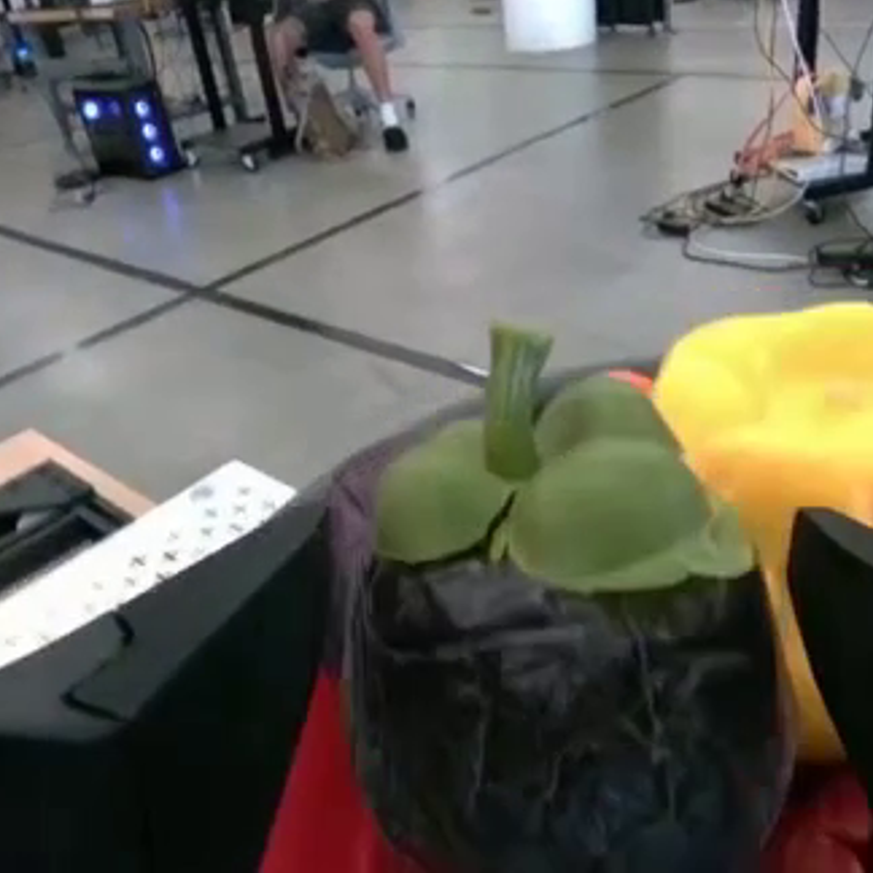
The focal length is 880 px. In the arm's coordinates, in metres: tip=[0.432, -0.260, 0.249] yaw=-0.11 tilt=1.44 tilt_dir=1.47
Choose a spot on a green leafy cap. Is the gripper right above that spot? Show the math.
Green leafy cap: pixel (610, 515)
Spot straight below the gripper: (566, 542)
Gap right in the picture ≈ 0.005 m
Gap up in the picture ≈ -0.010 m (measured parallel to the ground, though from here the point appears above the landing spot)
Picture right, in the arm's axes = (cos(yaw), sin(yaw)) = (cos(-0.11), sin(-0.11)) = (0.994, -0.110)
Picture up, in the arm's axes = (-sin(yaw), cos(yaw)) = (0.110, 0.994)
Move = gap right × picture right + gap up × picture up = 0.005 × (0.994, -0.110) + (-0.010) × (0.110, 0.994) = (0.004, -0.010) m
Target = tip + move = (0.432, -0.260) + (0.004, -0.010) = (0.436, -0.270) m
Length of the move = √(0.004² + (-0.010)²) = 0.011 m
Lined up (within 0.02 m)? 0.011 < 0.02, so yes
